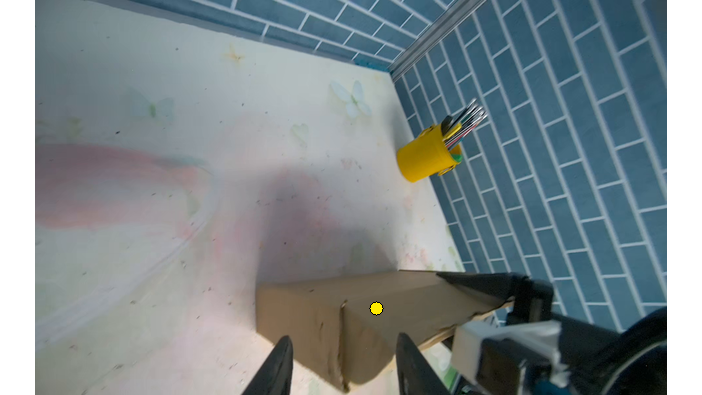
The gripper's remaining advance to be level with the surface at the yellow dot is 5.1 cm.
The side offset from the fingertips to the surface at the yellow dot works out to 2.6 cm right.
